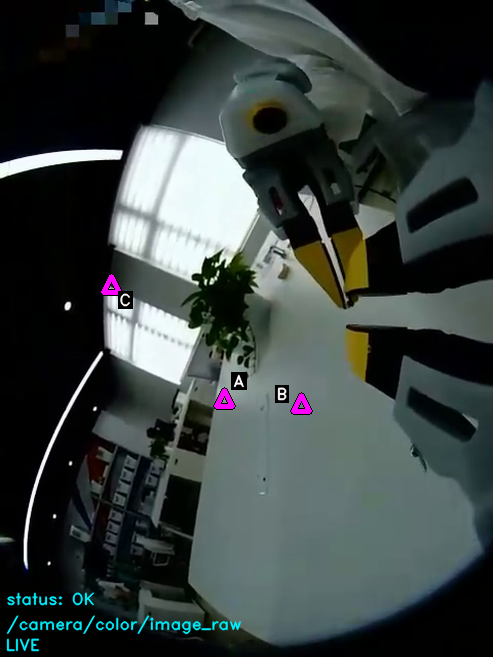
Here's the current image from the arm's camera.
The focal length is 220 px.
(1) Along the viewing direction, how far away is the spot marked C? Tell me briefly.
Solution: Maybe 287 cm.
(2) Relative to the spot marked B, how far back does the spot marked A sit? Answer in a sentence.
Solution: The spot marked A is 60 cm farther back.
